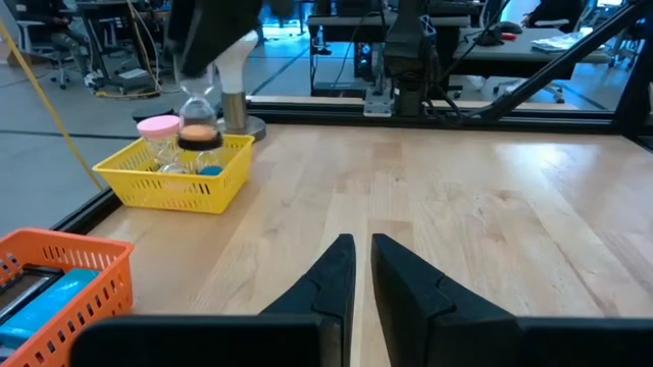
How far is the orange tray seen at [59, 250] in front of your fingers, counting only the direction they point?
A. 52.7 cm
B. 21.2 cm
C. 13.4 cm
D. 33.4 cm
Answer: C
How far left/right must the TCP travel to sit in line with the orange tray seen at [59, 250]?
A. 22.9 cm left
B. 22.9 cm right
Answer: A
